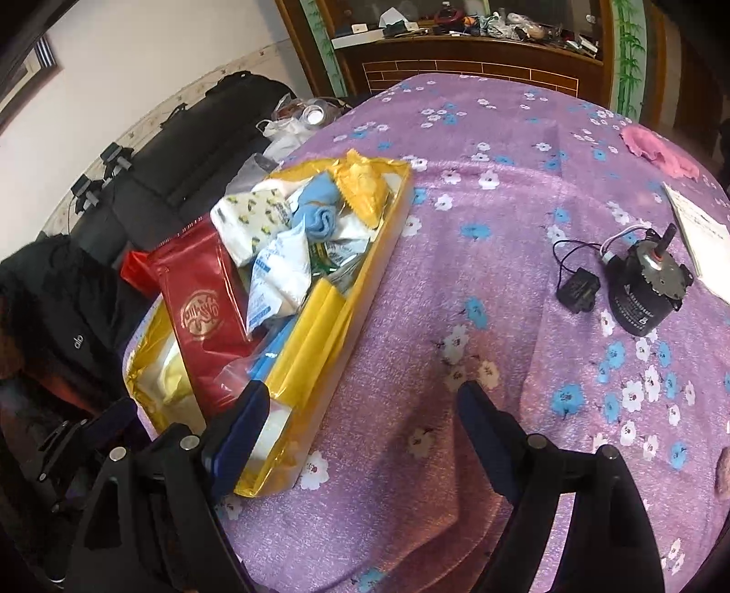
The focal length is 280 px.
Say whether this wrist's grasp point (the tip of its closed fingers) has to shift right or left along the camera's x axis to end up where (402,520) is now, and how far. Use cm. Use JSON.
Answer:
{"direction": "right", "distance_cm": 2.2}

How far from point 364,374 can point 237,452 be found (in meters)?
0.12

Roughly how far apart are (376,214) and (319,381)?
147 millimetres

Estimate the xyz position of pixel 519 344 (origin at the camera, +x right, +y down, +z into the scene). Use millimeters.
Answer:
(108, 26, 171)

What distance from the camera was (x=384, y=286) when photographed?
22.3 centimetres

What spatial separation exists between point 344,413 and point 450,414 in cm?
6.9

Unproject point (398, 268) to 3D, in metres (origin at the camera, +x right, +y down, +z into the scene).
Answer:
(0.029, -0.032, 0.230)

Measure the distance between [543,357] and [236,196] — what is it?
257 mm

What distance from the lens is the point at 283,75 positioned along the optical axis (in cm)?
121.0

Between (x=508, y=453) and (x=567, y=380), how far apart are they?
125 mm

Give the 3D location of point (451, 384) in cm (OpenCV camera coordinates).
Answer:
(5.7, 5.0, 17.1)

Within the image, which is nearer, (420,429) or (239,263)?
(420,429)

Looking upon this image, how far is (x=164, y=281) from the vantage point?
19.4cm

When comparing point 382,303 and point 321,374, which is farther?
point 382,303

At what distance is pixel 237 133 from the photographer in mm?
963

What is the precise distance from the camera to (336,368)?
17.2 centimetres

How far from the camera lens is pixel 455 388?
0.17 metres

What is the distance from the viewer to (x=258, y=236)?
202mm

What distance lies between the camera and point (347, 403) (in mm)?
181

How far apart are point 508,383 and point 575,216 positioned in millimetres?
193

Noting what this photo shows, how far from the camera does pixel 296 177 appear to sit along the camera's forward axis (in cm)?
30.6

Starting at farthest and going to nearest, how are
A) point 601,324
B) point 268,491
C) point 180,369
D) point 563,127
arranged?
point 563,127, point 180,369, point 601,324, point 268,491

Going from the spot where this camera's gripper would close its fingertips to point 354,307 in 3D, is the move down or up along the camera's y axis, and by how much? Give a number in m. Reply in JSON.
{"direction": "up", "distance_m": 0.036}

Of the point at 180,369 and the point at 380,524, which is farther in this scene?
the point at 180,369

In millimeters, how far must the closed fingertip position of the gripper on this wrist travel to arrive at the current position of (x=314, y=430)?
61

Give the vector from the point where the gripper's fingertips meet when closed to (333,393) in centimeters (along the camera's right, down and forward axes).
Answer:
(-2.1, 2.3, 5.6)

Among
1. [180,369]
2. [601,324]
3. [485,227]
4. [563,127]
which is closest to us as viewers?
[601,324]
